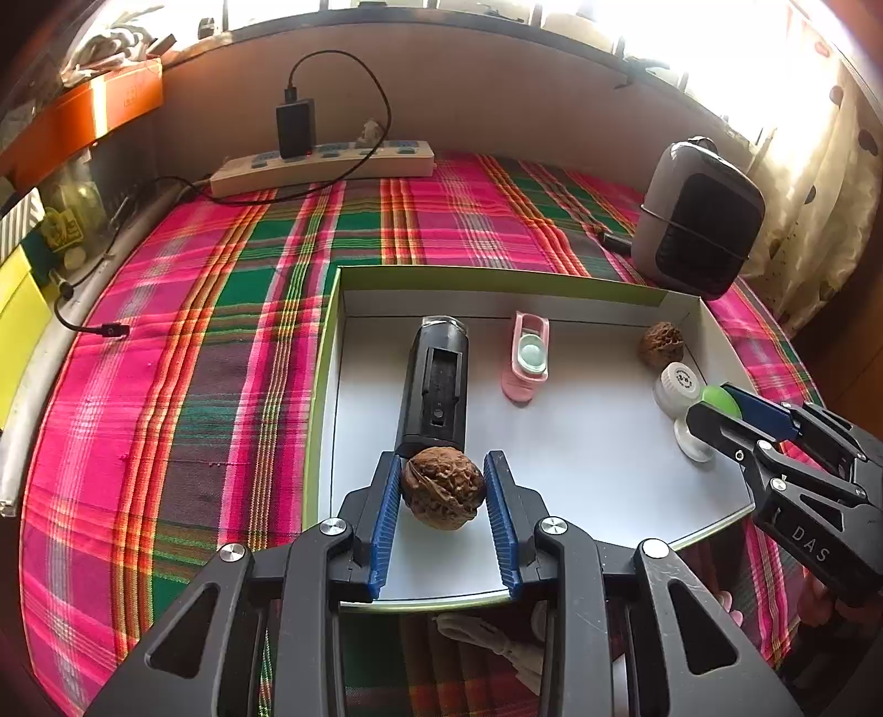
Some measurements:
(1) For a person facing the camera, which one is on their left, the brown walnut or the black charger?
Solution: the brown walnut
(2) If a robot cleared objects in order of distance from the camera, farthest first, would the brown walnut be cleared before the black charger?
Solution: no
(3) If an object at the centre and the black charger were listed from left to right, would the black charger be listed before or after the centre object?
Solution: before
(4) If the black charger were put where the brown walnut is and the brown walnut where the black charger is, would the brown walnut be moving away from the camera?
Solution: yes
